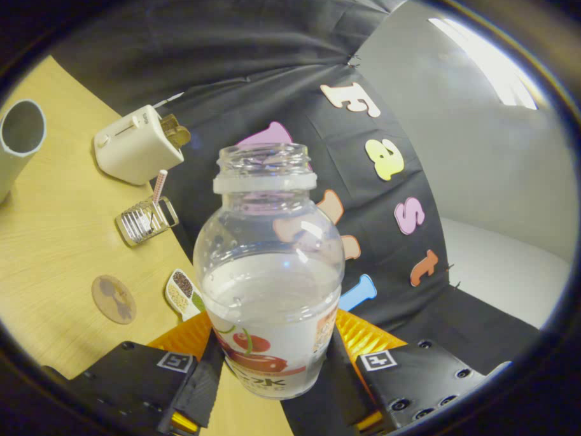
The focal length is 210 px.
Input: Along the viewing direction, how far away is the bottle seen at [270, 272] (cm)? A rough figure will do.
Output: Looks like 7 cm.
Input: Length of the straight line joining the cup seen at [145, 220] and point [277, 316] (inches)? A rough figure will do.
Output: Around 15 in.
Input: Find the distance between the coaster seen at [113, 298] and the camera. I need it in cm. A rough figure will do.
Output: Approximately 19 cm.
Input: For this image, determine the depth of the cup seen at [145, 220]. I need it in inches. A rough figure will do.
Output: The cup seen at [145, 220] sits about 13 in away.
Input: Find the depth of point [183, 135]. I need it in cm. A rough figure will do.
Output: I'd estimate 43 cm.
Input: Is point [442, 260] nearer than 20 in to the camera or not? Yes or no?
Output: No
